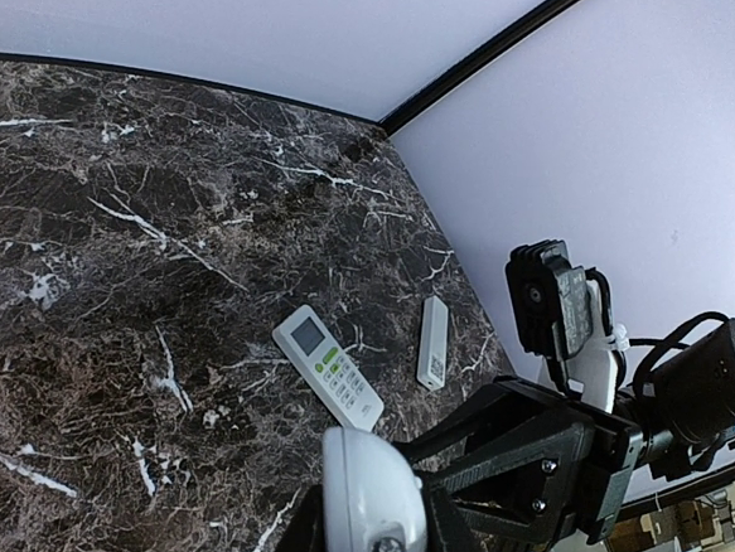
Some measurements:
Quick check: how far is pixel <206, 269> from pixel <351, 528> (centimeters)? approximately 34.3 cm
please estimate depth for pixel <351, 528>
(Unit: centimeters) approximately 6.5 cm
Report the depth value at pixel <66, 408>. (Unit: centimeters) approximately 22.6 cm
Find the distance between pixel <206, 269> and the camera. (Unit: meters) approximately 0.373 m
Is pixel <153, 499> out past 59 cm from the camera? nope
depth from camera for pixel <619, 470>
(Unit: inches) approximately 6.3 in
